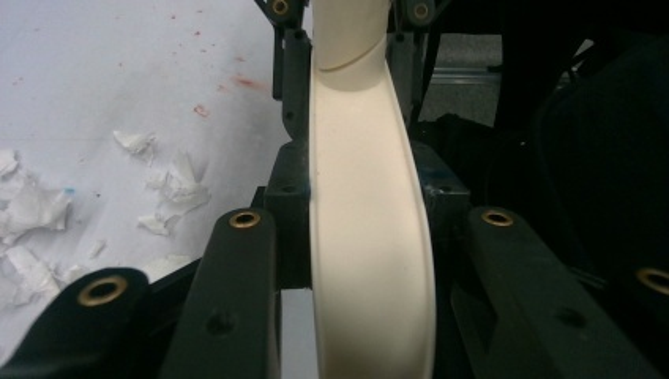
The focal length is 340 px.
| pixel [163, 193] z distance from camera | 23 centimetres |
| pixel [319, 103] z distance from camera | 10 centimetres |
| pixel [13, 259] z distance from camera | 20 centimetres |
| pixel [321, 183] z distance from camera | 9 centimetres |
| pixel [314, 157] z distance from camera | 9 centimetres |
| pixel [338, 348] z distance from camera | 7 centimetres |
